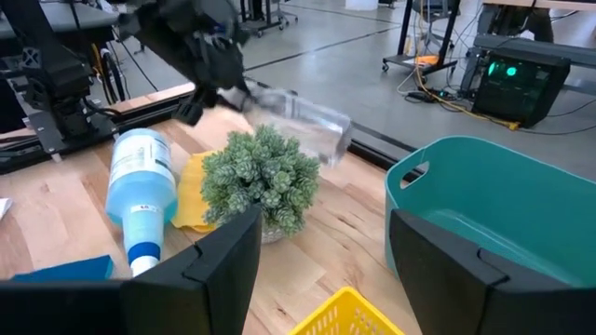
<question>Are my finger tips less than 20 inches off from the basket at 346,316?</question>
<answer>yes</answer>
<question>Please report the distance between the fingertips and the teal bin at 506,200.</question>
<answer>about 14.7 inches</answer>
